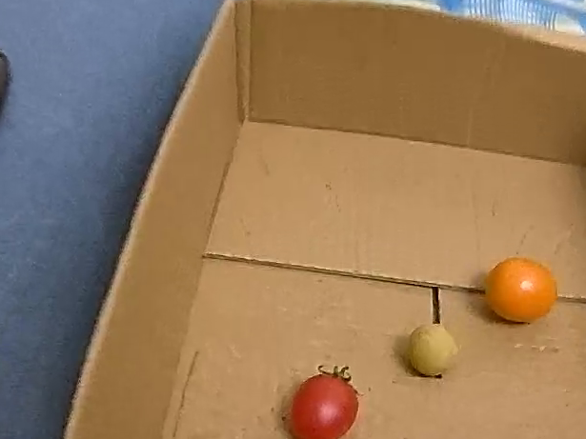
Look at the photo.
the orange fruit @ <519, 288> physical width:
0.04 m
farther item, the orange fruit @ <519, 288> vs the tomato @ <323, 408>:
the orange fruit
